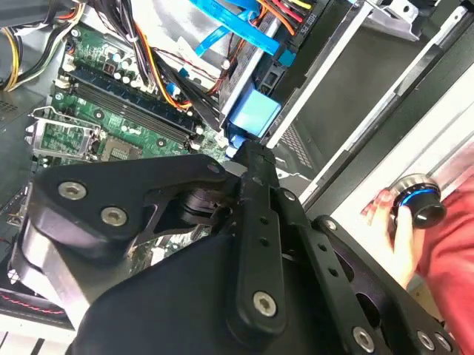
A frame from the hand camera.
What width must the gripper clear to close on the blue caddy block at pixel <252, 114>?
I'd say 2.7 cm.
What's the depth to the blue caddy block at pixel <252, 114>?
Around 19.1 cm.
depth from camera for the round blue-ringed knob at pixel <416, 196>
39.9 cm or so.
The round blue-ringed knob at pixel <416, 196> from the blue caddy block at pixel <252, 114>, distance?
~32.3 cm
